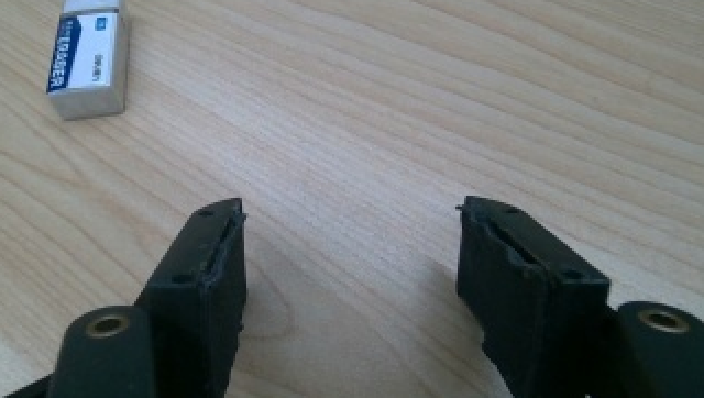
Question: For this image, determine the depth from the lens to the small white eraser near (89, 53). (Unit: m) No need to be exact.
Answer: 0.13 m from the camera.

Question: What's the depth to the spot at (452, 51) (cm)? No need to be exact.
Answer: Somewhere near 15 cm.

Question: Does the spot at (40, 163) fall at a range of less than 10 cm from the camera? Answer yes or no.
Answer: No

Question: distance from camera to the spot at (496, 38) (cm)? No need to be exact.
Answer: Roughly 16 cm.

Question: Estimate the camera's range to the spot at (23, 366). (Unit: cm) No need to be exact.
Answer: 9 cm, roughly.

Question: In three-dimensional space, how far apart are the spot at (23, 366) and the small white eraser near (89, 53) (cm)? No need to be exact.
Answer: About 8 cm, straight-line.

